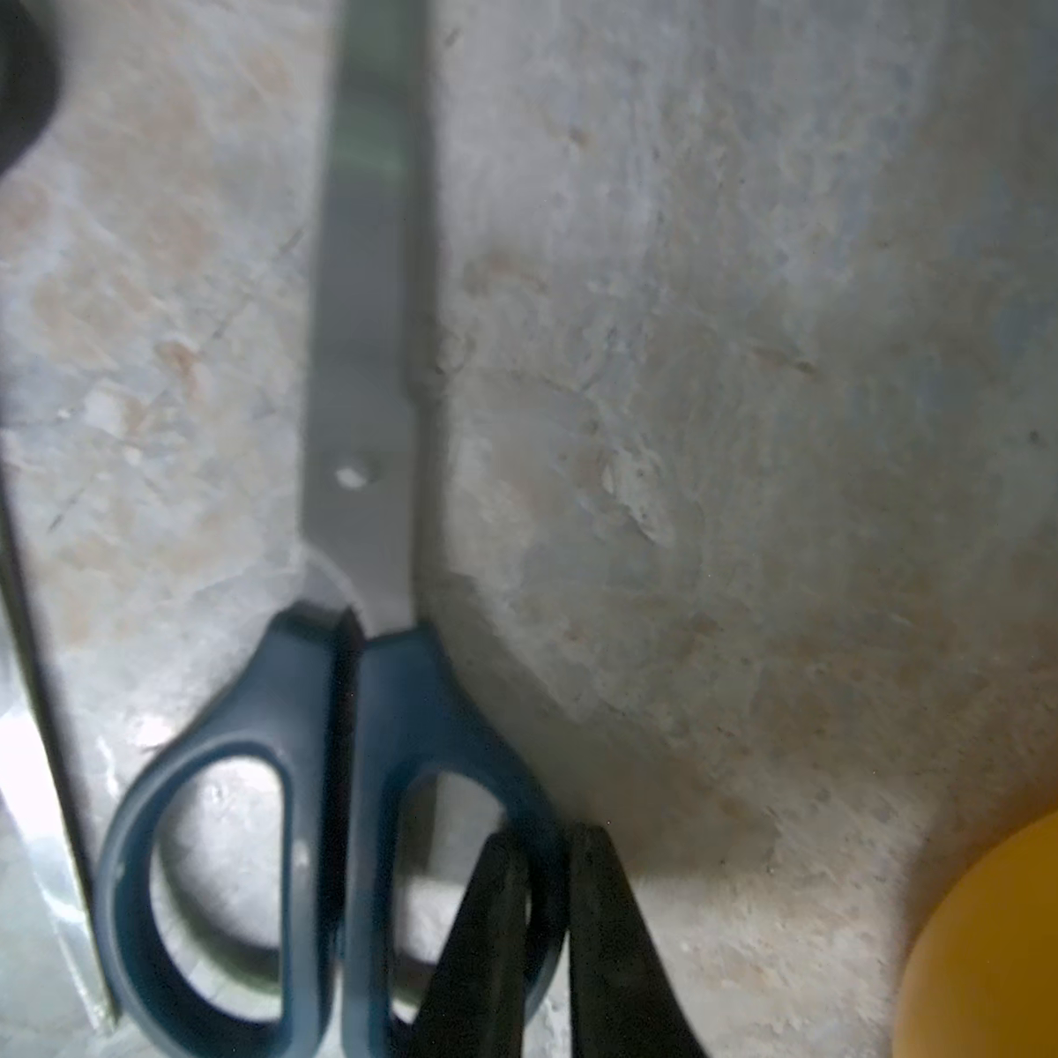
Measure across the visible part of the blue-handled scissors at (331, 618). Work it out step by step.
Real size ≈ 11.8 cm
Edge pixels: (331, 129), (331, 1000)
Apparent size = 1000 − 129 = 871 px
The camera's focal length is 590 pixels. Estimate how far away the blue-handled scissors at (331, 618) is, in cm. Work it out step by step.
Distance from the camera = focal length × real size ÷ apparent size = 590 × 11.8 ÷ 871 = 8.0 cm
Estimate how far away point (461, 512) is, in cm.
8.7
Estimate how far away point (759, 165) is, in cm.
8.0
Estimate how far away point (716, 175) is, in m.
0.080
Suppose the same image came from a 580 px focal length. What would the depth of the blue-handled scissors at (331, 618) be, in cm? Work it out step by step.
Distance from the camera = focal length × real size ÷ apparent size = 580 × 11.8 ÷ 871 = 7.9 cm
